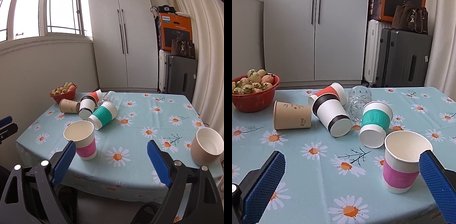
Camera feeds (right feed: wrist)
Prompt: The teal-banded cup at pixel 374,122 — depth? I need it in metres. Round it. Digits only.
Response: 0.36

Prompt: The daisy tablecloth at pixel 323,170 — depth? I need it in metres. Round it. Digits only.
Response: 0.31

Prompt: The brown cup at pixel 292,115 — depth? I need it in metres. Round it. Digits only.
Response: 0.38

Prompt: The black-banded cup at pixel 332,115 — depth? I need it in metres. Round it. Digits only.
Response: 0.38

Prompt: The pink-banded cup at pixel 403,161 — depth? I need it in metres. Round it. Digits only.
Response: 0.22

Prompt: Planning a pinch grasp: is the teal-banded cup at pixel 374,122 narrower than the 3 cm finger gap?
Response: No

